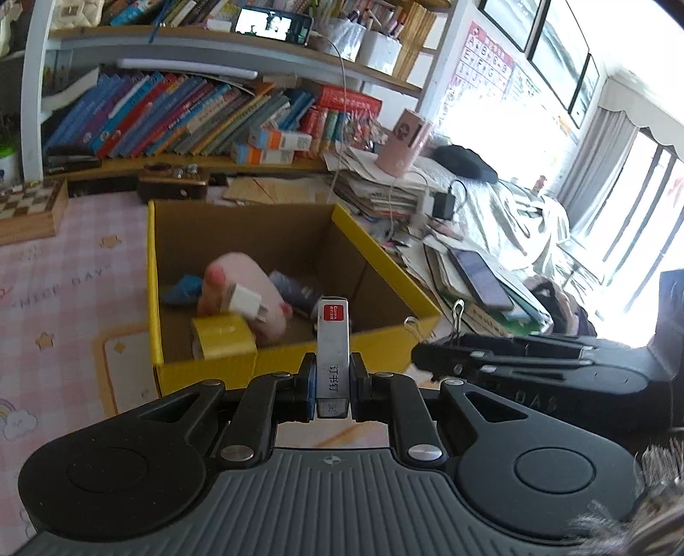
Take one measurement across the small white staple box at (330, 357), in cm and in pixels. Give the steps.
Physical span ≈ 1.3 cm
Opposite edges: (316, 357), (349, 357)
Apparent span = 349 − 316 = 33 px
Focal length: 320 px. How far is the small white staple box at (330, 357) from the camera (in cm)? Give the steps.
Distance from the camera = focal length × physical span / apparent span = 320 × 1.3 / 33 = 12.6 cm
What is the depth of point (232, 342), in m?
0.235
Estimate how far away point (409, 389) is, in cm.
8.9
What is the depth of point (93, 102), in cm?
43.2
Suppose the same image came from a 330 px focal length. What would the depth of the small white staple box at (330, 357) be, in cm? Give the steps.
Distance from the camera = focal length × physical span / apparent span = 330 × 1.3 / 33 = 13.0 cm
